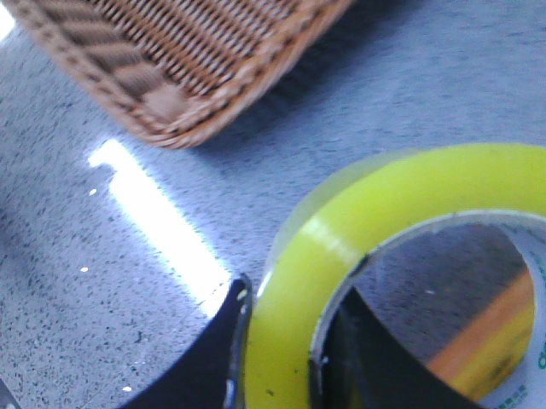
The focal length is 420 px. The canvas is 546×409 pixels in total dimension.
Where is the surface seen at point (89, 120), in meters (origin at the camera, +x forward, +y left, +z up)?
(0.288, 0.128, 0.051)

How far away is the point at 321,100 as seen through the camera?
0.281m

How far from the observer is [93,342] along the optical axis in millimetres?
268

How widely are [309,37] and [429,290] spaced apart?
162 mm

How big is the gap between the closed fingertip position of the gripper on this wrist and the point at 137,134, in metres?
0.139

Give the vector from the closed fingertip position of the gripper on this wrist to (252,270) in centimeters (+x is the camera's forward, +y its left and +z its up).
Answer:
(15.0, 1.6, -1.6)

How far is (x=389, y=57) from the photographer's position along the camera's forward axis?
28.3 cm

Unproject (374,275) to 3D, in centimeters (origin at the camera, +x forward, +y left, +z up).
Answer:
(25.8, -6.0, -4.9)

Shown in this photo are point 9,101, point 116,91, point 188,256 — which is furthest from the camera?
point 9,101

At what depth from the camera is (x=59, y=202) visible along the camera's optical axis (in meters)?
0.282

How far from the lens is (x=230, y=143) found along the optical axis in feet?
0.919

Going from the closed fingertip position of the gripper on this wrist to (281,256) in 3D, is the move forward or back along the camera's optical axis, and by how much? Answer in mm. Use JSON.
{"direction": "back", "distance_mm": 32}

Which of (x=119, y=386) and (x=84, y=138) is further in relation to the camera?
(x=84, y=138)

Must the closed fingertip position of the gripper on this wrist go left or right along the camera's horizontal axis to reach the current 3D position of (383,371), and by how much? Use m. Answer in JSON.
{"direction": "right", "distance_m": 0.018}

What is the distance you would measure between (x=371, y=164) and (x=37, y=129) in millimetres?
271

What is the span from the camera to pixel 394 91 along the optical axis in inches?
10.99

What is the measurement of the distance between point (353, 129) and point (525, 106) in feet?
0.365

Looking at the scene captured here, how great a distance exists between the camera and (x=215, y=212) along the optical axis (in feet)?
0.900

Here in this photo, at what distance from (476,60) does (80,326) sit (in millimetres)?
311

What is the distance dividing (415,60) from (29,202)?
0.904 feet

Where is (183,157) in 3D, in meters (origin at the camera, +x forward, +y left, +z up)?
(0.281, 0.062, 0.026)

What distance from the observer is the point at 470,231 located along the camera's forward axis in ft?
0.852

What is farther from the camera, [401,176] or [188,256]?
[188,256]

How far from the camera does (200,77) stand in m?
0.271

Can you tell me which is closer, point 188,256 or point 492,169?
point 492,169

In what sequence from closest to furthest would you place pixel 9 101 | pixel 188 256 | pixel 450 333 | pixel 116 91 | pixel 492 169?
pixel 492 169 → pixel 116 91 → pixel 450 333 → pixel 188 256 → pixel 9 101

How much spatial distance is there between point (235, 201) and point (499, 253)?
0.166 meters
